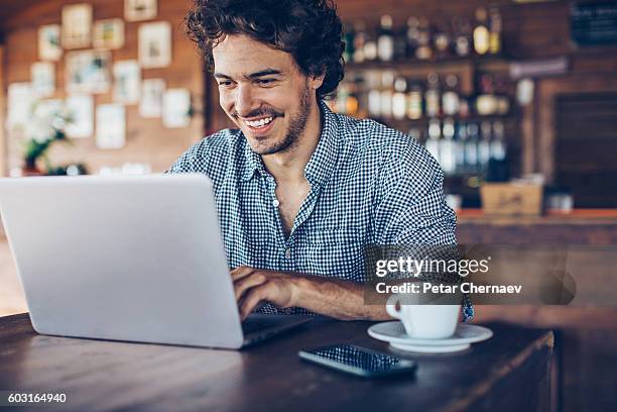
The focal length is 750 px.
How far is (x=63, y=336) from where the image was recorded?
1291 millimetres

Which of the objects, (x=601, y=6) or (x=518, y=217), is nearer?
(x=518, y=217)

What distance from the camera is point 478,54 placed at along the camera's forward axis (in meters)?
5.36

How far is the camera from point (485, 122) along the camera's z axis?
17.9ft

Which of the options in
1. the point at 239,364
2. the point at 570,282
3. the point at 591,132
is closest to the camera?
the point at 239,364

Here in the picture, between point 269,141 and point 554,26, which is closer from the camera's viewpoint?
point 269,141

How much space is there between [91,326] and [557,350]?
1973 mm

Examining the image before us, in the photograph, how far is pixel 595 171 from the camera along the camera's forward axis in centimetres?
544

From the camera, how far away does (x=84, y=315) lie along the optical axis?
1.25 m

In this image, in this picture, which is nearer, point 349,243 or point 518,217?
point 349,243

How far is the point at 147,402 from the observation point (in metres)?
0.90

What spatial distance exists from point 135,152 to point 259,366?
5967 mm

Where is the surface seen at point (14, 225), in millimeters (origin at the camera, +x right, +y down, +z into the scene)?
(-483, 32, 1230)

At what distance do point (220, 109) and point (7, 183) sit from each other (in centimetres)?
544

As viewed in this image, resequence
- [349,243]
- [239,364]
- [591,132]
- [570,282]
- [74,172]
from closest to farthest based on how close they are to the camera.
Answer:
[239,364]
[349,243]
[570,282]
[74,172]
[591,132]

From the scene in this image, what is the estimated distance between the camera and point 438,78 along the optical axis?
18.5ft

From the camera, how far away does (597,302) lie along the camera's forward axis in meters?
3.26

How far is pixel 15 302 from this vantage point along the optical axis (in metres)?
4.07

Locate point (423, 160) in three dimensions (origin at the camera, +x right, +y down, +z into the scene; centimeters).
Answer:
(28, -11, 182)

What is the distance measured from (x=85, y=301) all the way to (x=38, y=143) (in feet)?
10.9

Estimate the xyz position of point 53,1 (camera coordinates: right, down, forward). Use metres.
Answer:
(-2.42, -1.94, 7.11)

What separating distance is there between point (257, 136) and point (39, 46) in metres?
6.07

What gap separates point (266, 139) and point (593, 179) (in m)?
4.25
